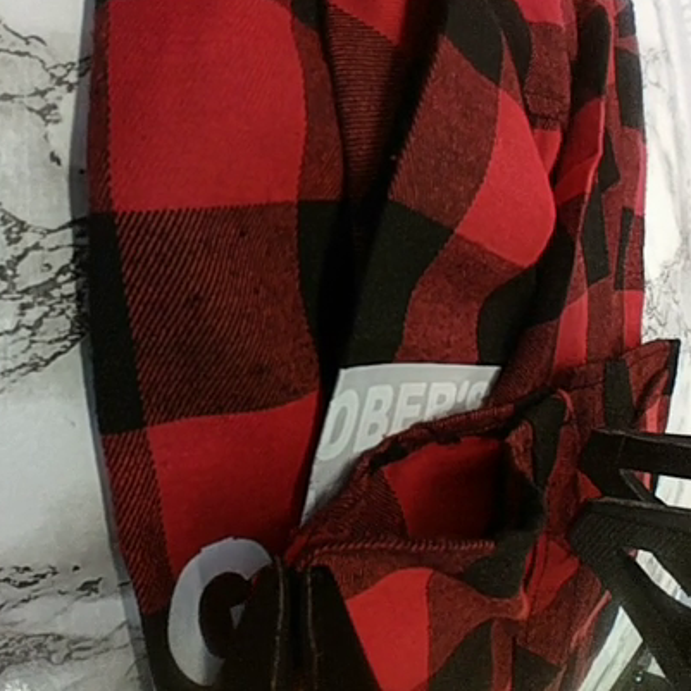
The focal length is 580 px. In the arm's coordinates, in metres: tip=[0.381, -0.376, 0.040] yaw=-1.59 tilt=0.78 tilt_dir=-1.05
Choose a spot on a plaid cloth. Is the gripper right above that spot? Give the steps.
Plaid cloth: pixel (367, 140)
Where the gripper would land: (226, 547)
Gap right in the picture ≈ 0.029 m
Gap up in the picture ≈ 0.082 m
Picture right, in the arm's axes = (cos(yaw), sin(yaw)) = (cos(-1.59), sin(-1.59)) = (-0.019, -1.000)
Picture up, in the arm's axes = (-sin(yaw), cos(yaw)) = (1.000, -0.019)
Move = gap right · picture right + gap up · picture up = 0.029 · (-0.019, -1.000) + 0.082 · (1.000, -0.019) = (0.081, -0.031) m
Goal = tip + move = (0.381, -0.376) + (0.081, -0.031) = (0.462, -0.407) m
Length of the move = √(0.081² + (-0.031)²) = 0.087 m
Lined up (within 0.02 m)? 0.087 ≥ 0.02, so no
